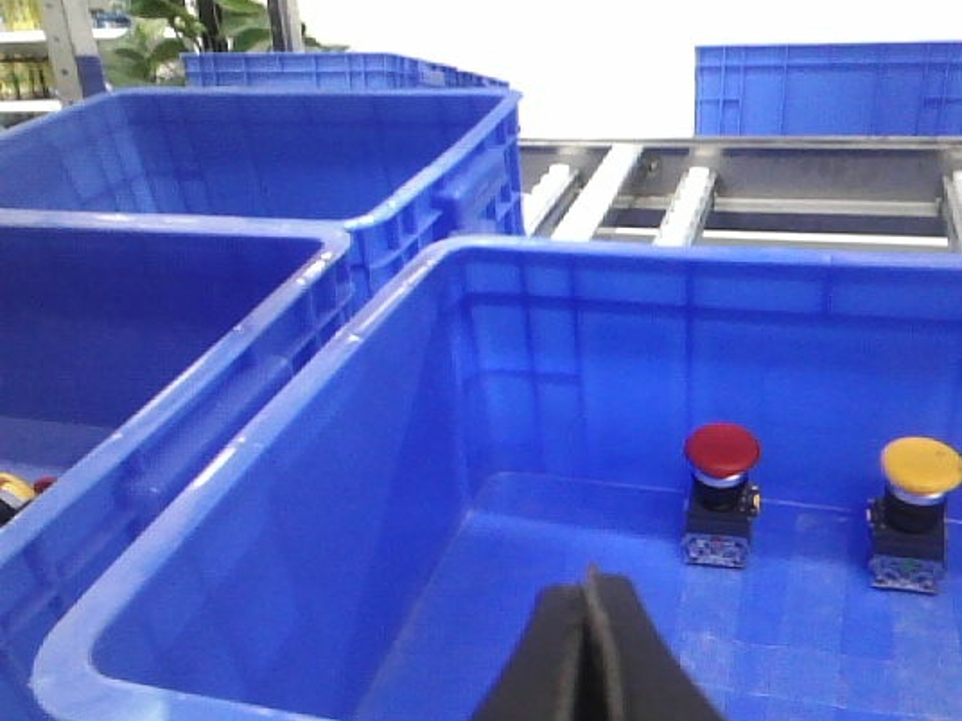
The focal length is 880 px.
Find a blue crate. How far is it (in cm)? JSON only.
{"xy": [858, 88], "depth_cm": 99.8}
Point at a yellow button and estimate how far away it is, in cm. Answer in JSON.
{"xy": [919, 465], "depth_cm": 40.3}
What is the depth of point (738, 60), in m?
1.014
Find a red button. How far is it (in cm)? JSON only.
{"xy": [724, 451], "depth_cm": 42.3}
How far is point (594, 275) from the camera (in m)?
0.442
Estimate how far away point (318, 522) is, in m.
0.350
